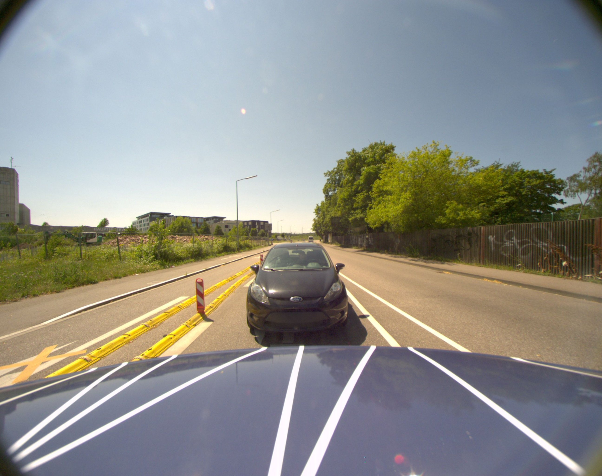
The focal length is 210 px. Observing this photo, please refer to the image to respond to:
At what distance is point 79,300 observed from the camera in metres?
6.05

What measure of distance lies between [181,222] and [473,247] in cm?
6974

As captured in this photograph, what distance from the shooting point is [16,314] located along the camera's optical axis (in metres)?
4.92

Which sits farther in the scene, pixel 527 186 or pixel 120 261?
pixel 527 186

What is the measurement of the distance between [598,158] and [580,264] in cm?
6805

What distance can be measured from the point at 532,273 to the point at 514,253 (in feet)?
3.36

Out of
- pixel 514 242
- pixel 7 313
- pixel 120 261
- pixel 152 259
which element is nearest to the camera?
pixel 7 313

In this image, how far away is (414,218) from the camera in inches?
582

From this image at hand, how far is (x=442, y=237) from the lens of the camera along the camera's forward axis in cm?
1363

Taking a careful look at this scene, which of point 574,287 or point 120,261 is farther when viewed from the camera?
point 120,261

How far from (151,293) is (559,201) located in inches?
2743

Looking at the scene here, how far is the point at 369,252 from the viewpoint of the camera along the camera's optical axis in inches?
896

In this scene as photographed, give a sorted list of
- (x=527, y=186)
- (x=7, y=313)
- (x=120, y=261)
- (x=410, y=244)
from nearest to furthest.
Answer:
(x=7, y=313) → (x=120, y=261) → (x=410, y=244) → (x=527, y=186)

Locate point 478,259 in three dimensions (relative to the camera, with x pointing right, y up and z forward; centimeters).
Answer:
(930, -101, 1118)

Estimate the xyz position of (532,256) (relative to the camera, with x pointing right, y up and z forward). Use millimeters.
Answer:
(9492, -644, 8713)

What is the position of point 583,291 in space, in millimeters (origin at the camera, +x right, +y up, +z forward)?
(8315, -1513, 6246)

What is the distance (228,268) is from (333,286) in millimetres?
10387

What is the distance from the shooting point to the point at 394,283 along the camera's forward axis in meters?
7.79

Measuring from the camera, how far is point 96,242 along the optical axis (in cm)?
3795

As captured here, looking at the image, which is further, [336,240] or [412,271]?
[336,240]

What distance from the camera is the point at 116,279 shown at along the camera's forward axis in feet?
27.7

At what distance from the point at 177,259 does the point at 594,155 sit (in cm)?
7981

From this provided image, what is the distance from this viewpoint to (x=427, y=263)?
13.1 meters
